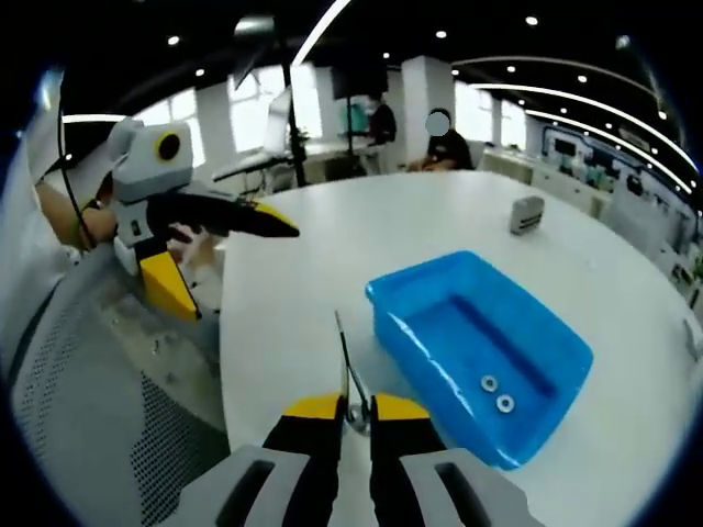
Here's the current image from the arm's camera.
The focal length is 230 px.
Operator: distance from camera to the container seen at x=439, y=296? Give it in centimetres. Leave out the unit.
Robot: 22.8
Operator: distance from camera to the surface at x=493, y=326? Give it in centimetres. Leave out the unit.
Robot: 19.3
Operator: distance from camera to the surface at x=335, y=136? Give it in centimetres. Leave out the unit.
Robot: 358.0
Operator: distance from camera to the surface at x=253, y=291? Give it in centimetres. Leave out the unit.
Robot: 27.1
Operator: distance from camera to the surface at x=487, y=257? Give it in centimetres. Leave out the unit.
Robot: 30.5
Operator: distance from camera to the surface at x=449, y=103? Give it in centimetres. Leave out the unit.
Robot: 286.7
